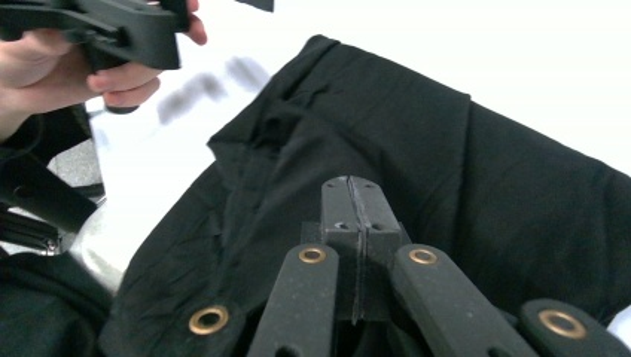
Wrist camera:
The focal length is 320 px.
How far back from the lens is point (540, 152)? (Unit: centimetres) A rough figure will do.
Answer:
Maybe 14cm.
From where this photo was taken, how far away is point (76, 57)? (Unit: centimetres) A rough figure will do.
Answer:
Its depth is about 22cm.
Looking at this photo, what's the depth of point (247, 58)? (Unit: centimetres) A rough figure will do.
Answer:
The depth is 27cm.
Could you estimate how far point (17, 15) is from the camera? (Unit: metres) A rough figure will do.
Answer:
The depth is 0.13m.
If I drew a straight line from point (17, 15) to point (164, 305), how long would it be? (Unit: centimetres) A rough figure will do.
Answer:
That's roughly 15cm.
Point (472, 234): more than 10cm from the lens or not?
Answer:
yes
